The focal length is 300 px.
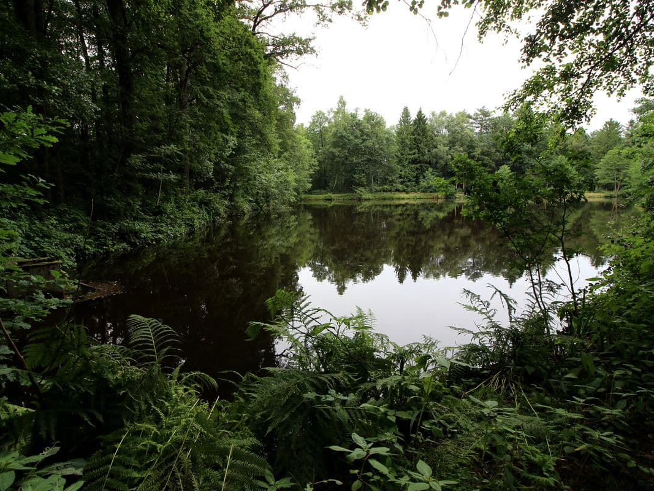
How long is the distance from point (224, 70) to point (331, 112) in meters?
49.9

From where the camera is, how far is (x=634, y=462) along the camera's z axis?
1501 millimetres

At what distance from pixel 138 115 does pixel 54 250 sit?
728 centimetres

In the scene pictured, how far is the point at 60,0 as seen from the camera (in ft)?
30.9

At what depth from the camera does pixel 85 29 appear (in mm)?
10597

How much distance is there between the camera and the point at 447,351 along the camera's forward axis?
13.0ft

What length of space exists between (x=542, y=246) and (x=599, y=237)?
14305 mm

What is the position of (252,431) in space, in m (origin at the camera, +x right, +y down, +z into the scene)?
(-0.46, 1.14, 1.81)

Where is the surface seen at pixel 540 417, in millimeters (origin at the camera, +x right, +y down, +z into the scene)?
(1343, 1088, 1941)

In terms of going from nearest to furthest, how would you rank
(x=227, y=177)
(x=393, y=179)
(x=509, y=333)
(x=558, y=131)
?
(x=509, y=333) → (x=558, y=131) → (x=227, y=177) → (x=393, y=179)

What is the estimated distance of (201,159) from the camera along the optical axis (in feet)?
48.1

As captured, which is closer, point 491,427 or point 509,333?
point 491,427

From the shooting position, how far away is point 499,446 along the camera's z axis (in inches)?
62.3

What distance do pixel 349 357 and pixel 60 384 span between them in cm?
181

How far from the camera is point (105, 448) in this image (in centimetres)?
130

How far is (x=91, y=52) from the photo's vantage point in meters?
14.0

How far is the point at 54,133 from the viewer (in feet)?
31.7

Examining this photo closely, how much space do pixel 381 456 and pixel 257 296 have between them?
5406 millimetres

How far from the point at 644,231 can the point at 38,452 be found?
6244 mm

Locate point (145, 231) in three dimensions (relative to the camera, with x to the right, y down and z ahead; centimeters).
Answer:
(-701, -53, 1122)

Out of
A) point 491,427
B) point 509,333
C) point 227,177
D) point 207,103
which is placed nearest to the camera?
point 491,427

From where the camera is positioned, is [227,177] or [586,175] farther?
[227,177]

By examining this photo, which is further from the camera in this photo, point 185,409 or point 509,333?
point 509,333
